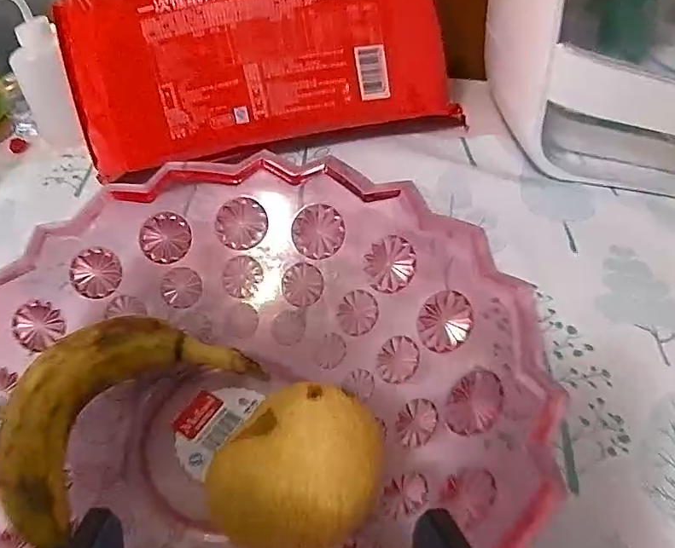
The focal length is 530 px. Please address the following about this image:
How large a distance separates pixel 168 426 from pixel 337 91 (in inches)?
10.42

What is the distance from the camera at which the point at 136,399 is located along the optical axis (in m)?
0.252

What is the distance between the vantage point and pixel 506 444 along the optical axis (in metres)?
0.182

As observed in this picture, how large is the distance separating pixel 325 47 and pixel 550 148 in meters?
0.181

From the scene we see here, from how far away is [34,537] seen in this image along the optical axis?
0.157m

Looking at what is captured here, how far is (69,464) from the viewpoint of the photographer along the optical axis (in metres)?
0.212

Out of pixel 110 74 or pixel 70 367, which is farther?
pixel 110 74

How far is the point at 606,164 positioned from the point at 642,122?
6.7 centimetres

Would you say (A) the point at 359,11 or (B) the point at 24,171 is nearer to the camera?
(A) the point at 359,11

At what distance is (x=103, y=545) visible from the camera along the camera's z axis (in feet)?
0.278

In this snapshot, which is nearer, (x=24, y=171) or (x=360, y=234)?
(x=360, y=234)

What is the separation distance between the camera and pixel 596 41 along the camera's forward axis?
0.292m

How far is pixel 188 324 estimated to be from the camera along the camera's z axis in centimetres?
27.7

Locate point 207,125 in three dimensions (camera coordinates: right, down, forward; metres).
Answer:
(-0.090, -0.110, 0.360)

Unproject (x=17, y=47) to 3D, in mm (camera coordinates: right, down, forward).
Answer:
(-322, -263, 444)

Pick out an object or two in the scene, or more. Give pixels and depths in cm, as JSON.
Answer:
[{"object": "round sticker", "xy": [209, 428], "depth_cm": 24.2}, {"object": "pear", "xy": [300, 475], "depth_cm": 16.6}]

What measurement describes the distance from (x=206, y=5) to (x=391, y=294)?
238 mm

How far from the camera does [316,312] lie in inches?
10.83
